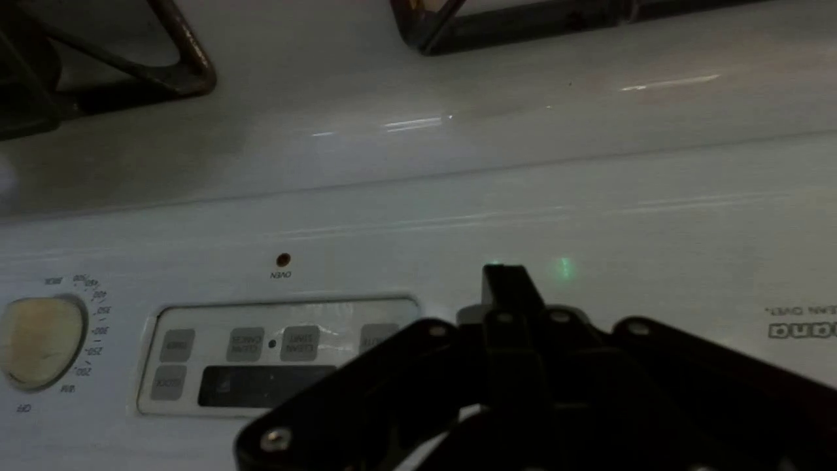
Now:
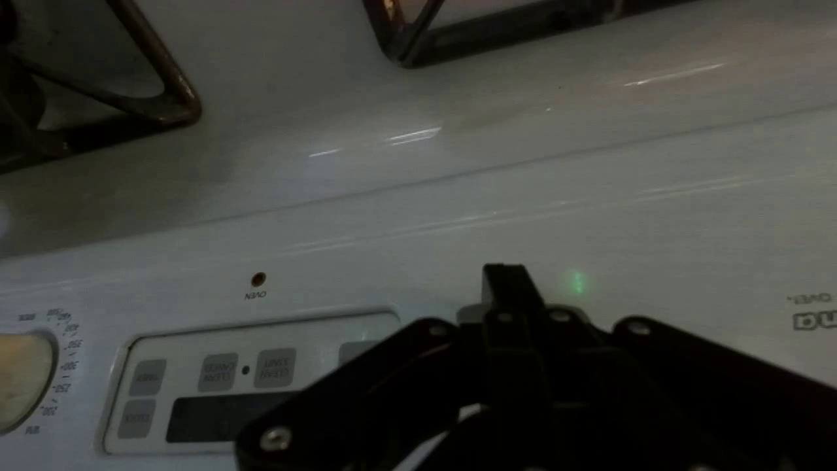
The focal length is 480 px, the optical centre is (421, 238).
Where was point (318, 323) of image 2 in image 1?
[340, 304]
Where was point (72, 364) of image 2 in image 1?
[102, 329]
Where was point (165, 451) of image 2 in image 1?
[198, 413]
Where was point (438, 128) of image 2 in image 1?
[449, 116]
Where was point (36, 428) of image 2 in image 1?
[72, 387]
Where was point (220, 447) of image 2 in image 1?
[250, 412]
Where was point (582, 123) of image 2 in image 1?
[590, 121]
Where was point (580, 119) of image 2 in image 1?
[587, 116]
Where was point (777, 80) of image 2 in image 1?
[775, 93]
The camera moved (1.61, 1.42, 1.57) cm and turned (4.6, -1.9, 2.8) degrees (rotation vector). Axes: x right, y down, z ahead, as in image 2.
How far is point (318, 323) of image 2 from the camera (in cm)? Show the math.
Same point in image 1: (340, 304)
Lens distortion: small
With the camera's turn undone = (340, 304) rotated by (-4.6, 1.9, -2.8) degrees = (360, 347)
Disparity in x = 360 - 318 = 42 px
Pixels from centre = 360 - 421 = -61 px
Depth = (focal length * move right - pixels from centre * move ahead) / disparity = (480 * 1.61 - (-61) * 1.57) / 42 = (772.8 - (-95.77)) / 42 = 868.57 / 42 = 20.7 cm
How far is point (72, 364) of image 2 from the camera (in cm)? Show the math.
Same point in image 1: (102, 329)
Lens distortion: small
With the camera's turn undone = (102, 329) rotated by (-4.6, 1.9, -2.8) degrees = (124, 382)
Disparity in x = 124 - 72 = 52 px
Pixels from centre = 124 - 421 = -297 px
Depth = (focal length * move right - pixels from centre * move ahead) / disparity = (480 * 1.61 - (-297) * 1.57) / 52 = (772.8 - (-466.29)) / 52 = 1239.09 / 52 = 23.8 cm
